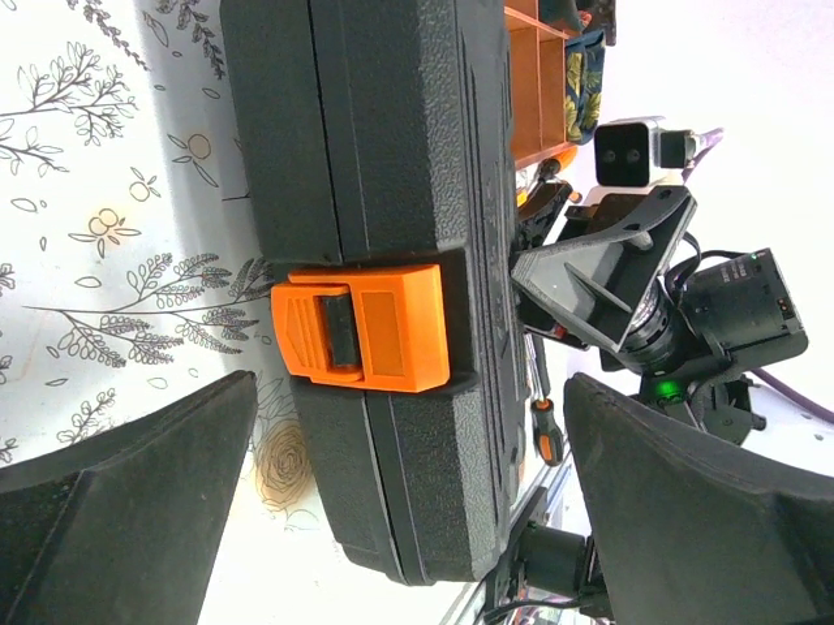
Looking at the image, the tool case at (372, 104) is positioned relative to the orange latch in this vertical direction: up.
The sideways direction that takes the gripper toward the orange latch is left.
